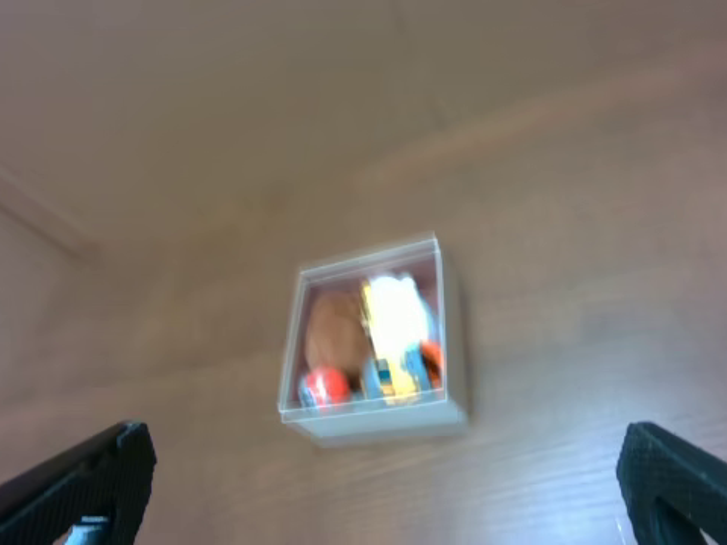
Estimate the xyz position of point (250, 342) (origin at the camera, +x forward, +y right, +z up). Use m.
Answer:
(0.755, -0.171, -0.107)

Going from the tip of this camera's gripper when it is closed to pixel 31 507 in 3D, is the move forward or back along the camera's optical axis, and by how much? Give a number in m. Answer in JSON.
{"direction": "back", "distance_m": 0.027}

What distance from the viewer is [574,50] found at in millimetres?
712

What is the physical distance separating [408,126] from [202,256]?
1.491 ft

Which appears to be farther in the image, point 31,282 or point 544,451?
point 31,282

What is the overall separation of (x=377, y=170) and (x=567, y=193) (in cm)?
33.3

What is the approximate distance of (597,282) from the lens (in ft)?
1.86

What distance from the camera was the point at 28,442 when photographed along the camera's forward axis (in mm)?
845

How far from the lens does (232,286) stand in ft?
2.80

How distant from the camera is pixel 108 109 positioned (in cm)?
83.6

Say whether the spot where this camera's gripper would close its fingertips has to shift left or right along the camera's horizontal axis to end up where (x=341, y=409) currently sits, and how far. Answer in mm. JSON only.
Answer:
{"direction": "left", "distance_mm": 26}

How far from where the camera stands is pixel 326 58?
29.28 inches

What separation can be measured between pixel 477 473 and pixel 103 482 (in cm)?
48.2

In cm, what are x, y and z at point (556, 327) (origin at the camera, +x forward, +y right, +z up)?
(55.6, 22.2, -6.3)

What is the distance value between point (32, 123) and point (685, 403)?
1.05 m

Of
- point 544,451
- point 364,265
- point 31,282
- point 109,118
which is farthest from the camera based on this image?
point 31,282

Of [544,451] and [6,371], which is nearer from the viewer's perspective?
[544,451]

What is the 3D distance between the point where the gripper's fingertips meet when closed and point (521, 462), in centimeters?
45.3

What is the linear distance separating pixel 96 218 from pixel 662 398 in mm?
1064

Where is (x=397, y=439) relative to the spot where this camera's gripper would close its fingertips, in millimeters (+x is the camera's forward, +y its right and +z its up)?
(467, 37, -157)

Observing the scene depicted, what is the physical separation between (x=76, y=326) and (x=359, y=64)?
74.9 centimetres

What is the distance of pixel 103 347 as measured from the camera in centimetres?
91.1

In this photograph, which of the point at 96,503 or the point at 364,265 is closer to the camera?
the point at 96,503

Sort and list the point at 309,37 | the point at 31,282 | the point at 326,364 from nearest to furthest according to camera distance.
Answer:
the point at 326,364
the point at 309,37
the point at 31,282

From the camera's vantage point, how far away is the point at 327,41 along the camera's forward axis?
72.5cm

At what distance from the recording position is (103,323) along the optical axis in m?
0.96

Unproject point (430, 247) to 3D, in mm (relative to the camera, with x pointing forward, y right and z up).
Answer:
(584, 81, 30)
